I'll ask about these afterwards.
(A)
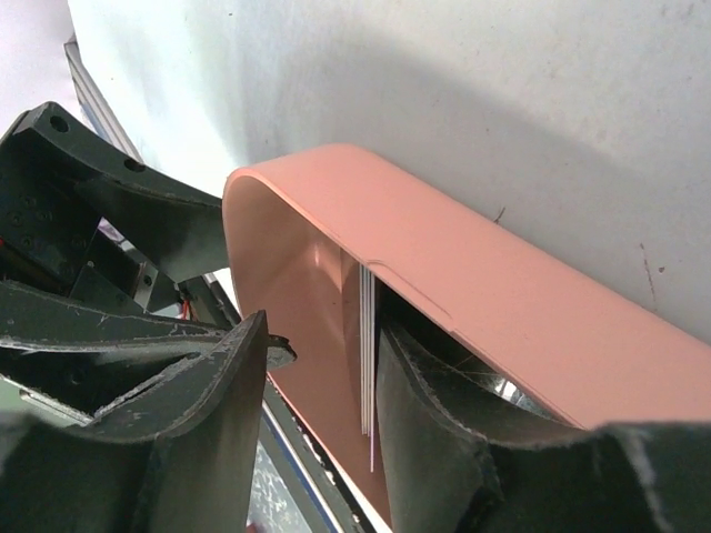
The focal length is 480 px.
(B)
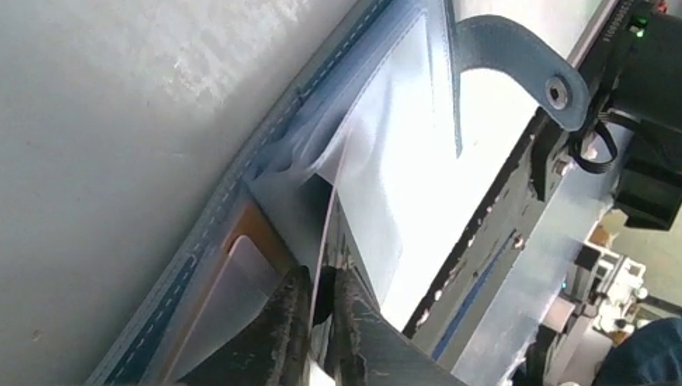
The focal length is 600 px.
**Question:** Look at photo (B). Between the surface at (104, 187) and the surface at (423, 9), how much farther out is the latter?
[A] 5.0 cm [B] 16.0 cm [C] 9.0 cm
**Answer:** [A]

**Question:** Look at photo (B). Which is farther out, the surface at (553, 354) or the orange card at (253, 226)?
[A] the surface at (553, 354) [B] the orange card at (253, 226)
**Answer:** [A]

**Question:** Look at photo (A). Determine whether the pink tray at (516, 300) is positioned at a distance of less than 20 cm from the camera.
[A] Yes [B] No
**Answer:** [A]

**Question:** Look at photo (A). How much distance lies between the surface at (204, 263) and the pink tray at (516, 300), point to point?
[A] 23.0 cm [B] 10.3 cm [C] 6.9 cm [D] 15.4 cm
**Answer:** [D]

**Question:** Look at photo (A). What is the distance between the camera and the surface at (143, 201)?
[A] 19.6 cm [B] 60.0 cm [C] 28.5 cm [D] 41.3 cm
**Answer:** [A]

